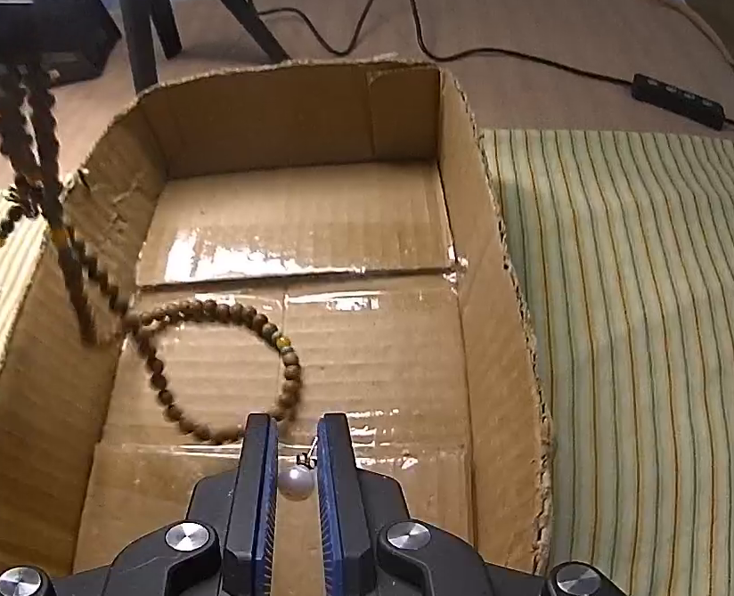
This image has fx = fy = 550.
Looking through the camera, pixel [306, 353] is about 9 inches away.
The z-distance from the camera to pixel [509, 549] is 6 inches.
Pixel [227, 560] appears at a camera distance of 3 inches.
Seen from the camera, of pixel [702, 533] and pixel [315, 206] the further one is pixel [315, 206].
